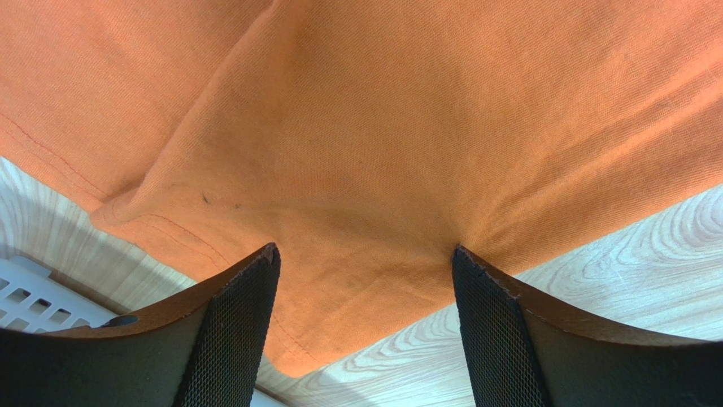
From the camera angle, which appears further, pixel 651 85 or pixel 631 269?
pixel 631 269

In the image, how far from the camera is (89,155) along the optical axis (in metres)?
0.147

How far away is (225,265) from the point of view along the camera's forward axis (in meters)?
0.169

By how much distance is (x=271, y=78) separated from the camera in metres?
0.111

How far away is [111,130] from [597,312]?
215mm

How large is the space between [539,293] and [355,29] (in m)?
0.087

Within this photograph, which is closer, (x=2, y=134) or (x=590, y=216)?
(x=590, y=216)

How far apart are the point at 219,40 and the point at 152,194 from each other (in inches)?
2.66

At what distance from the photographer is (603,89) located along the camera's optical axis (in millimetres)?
100

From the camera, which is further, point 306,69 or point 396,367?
point 396,367

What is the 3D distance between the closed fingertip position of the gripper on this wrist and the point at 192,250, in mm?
80

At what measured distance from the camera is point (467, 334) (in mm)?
126

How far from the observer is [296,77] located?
0.363 feet

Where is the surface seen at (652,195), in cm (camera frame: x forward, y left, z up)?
(11.5, -9.1, 0.4)

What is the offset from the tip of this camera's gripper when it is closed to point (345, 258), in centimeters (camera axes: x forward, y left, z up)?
(0.3, 0.8, -0.2)

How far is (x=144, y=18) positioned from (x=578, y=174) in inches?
5.70

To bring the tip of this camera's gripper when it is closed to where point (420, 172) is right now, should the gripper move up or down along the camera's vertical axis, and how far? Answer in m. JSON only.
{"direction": "up", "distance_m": 0.031}

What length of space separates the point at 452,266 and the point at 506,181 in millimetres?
43

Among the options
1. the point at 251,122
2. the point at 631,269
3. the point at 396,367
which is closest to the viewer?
the point at 251,122

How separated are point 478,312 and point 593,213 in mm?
53

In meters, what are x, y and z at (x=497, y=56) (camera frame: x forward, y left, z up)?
(0.100, -0.036, 0.041)

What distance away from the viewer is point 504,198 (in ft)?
0.412

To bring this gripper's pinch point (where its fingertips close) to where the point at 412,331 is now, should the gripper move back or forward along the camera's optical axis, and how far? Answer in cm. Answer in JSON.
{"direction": "forward", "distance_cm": 4.1}

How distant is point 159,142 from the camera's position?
0.452 feet

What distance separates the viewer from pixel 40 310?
187 mm

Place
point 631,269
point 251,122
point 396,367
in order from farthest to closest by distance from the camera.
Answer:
point 396,367 > point 631,269 > point 251,122

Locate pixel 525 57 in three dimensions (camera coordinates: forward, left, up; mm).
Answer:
(100, -43, 41)
